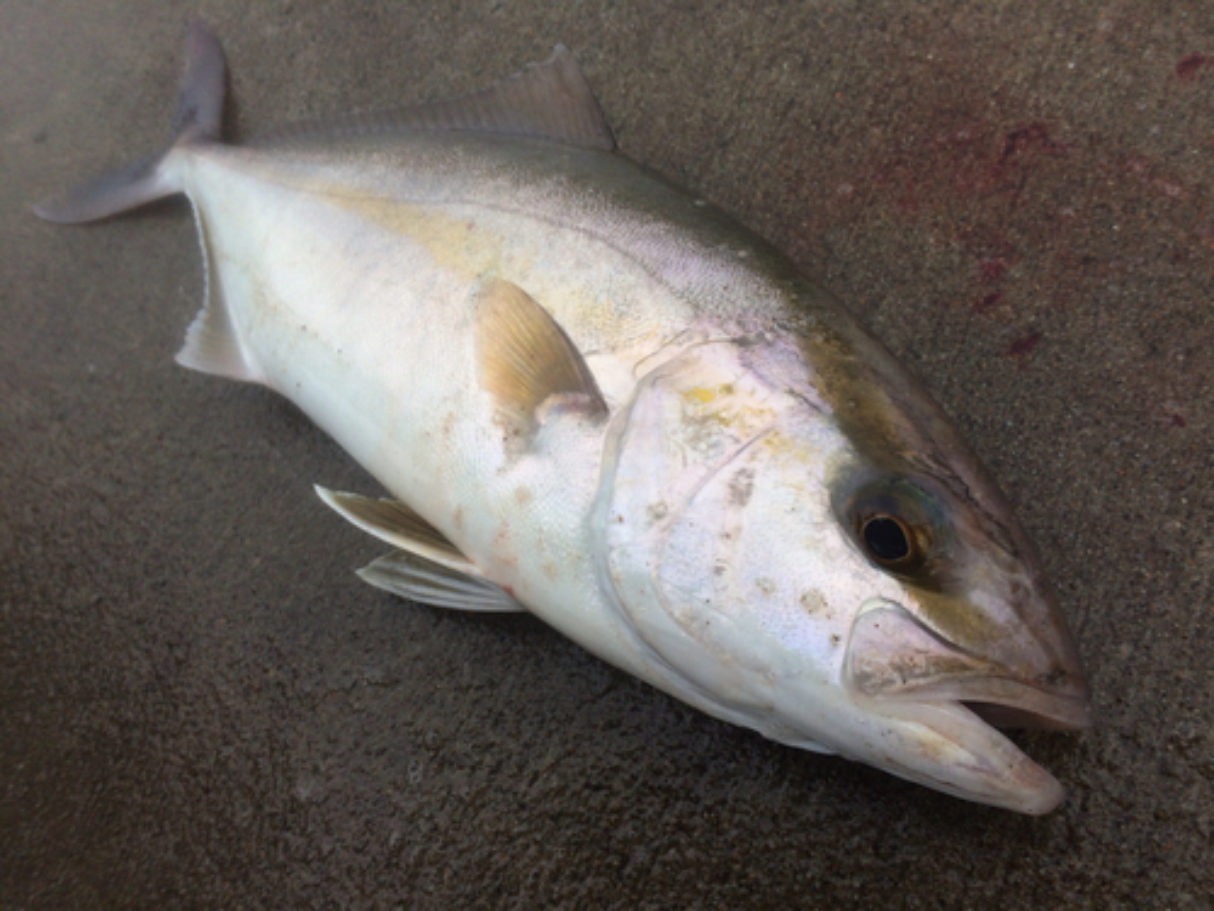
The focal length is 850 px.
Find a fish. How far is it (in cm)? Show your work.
Pixel: (617, 421)
Opposite edges: (173, 122), (1084, 727)
Apparent span = sqrt((1084 - 173)**2 + (727 - 122)**2) = 1094 px
Physical span ~ 30.0 cm
Distance = focal length * physical span / apparent span = 850 * 30.0 / 1094 = 23.3 cm
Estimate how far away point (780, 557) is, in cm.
19.7
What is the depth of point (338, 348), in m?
0.28
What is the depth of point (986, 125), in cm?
31.1
